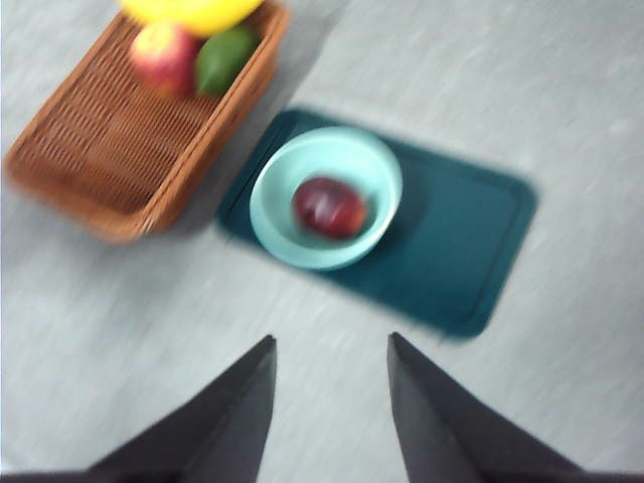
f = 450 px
If we only count the gripper's forward direction, how far is the small dark purple plum at column 329, row 206 from the fingertips, in centimeters?
Answer:
25.0 centimetres
